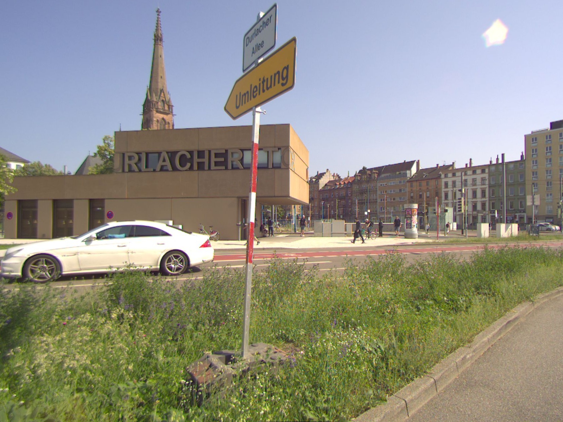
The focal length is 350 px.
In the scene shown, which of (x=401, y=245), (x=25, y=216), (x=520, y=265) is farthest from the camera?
(x=25, y=216)

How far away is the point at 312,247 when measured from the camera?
1771 cm

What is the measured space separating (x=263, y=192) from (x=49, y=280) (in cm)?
1582

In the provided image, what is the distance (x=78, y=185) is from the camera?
2621 centimetres

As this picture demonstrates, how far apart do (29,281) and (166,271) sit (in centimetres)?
286

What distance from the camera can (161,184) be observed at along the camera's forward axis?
24.9m

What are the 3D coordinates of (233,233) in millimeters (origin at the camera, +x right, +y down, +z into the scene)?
(-3225, 1444, 23705)

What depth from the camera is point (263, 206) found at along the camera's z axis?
4357 cm

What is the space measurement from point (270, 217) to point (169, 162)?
1092 cm

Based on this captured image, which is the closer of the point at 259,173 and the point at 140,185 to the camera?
the point at 259,173

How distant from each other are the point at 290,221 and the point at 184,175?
3836cm

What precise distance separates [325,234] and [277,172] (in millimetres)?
9371

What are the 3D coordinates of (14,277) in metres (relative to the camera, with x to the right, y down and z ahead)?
(-6.16, 1.48, 8.42)

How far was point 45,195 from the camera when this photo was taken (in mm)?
26845

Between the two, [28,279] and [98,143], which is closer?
[28,279]

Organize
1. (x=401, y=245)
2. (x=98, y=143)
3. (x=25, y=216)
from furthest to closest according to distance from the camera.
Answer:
(x=98, y=143) > (x=25, y=216) > (x=401, y=245)

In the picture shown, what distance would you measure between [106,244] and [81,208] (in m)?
20.3

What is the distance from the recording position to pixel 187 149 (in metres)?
24.7

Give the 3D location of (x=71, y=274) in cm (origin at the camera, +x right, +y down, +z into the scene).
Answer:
(-512, 151, 882)

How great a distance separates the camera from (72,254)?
843 cm

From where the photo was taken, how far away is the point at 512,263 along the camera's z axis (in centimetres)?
722

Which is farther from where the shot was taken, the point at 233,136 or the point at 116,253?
the point at 233,136

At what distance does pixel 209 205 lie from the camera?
24.1 metres
